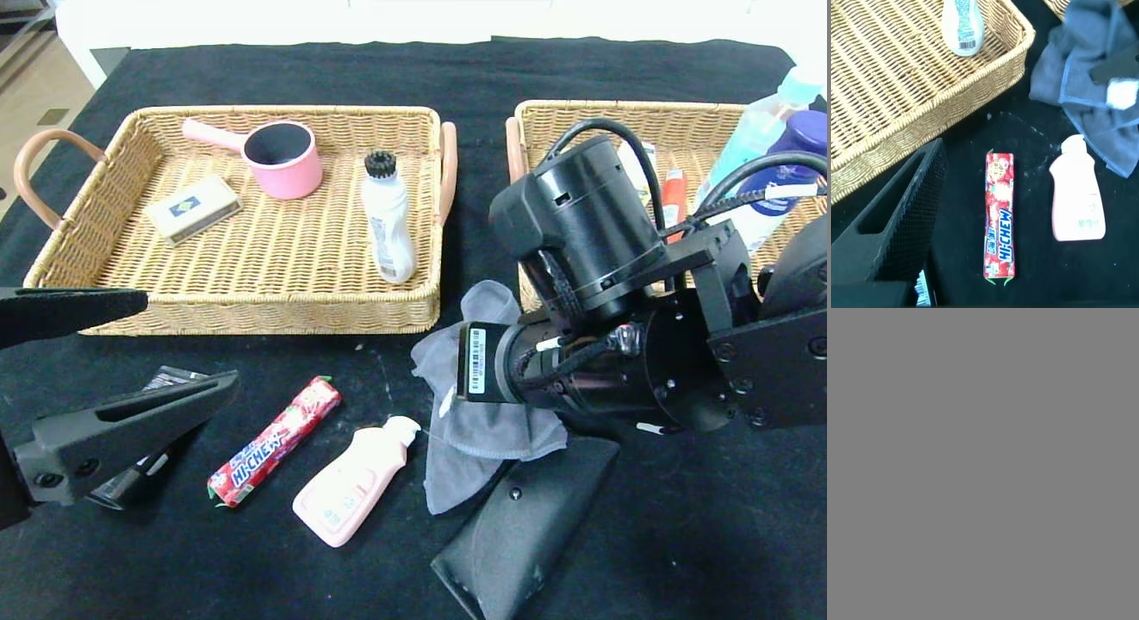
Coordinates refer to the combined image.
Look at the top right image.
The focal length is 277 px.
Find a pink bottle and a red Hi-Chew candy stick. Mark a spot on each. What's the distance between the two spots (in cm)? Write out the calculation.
Pink bottle: at (1075, 201), depth ≈ 28.5 cm
Red Hi-Chew candy stick: at (999, 216), depth ≈ 27.9 cm
Offset across the image ≈ 7.9 cm
Depth offset = 28.5 − 27.9 = 0.6 cm
Straight-line distance = √(offset across the image² + depth offset²) = √(7.9² + 0.6²) = 7.9 cm
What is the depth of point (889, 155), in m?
0.276
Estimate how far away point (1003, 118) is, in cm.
33.4
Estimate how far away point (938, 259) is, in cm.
27.4
